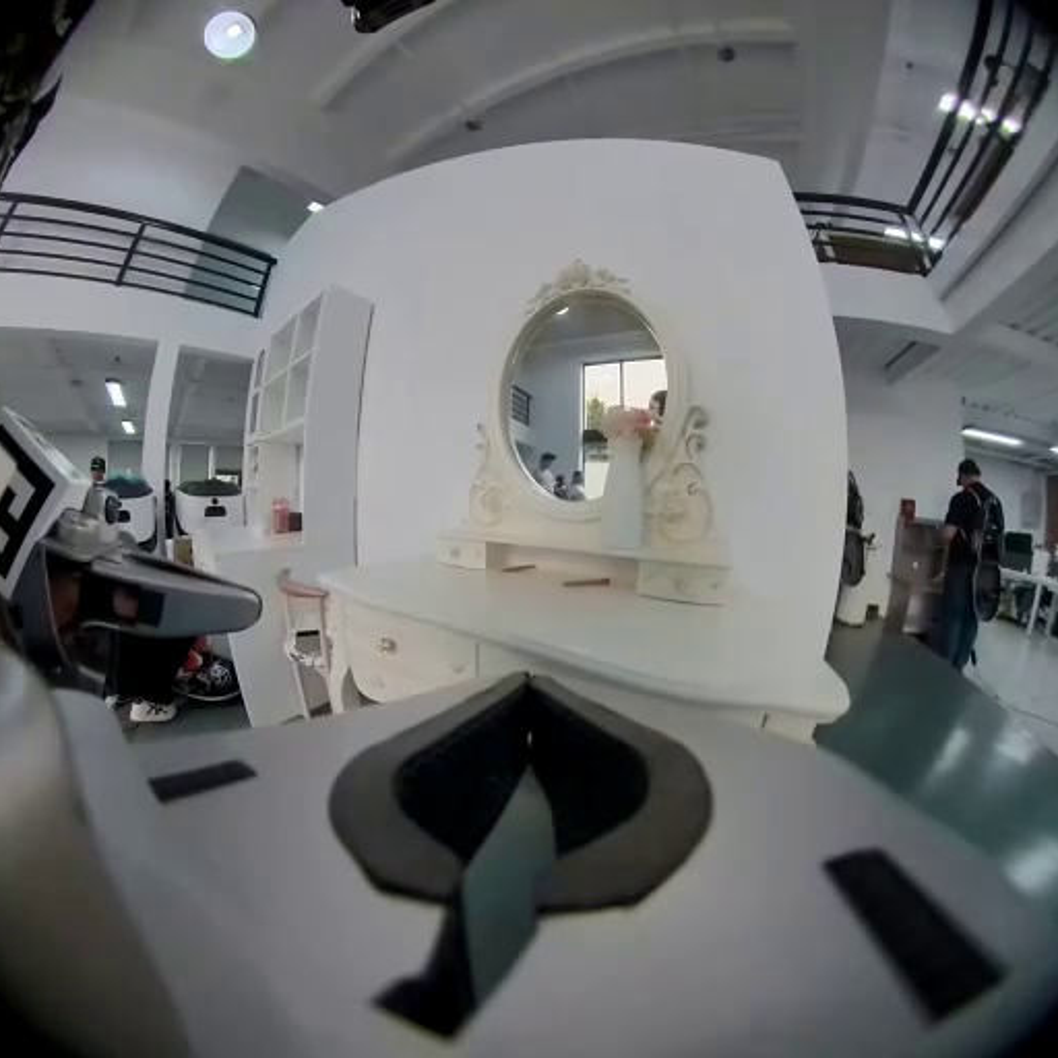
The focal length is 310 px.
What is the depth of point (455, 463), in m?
0.957
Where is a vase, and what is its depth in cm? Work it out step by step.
Pixel: (623, 494)
Edge pixels: (623, 439), (623, 548)
Span in the image = 548 - 439 = 109 px
Physical span: about 22.9 cm
Distance from the camera = focal length * physical span / span in the image = 310 * 22.9 / 109 = 65.1 cm
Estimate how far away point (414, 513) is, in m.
1.080
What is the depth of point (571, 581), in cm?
68.5
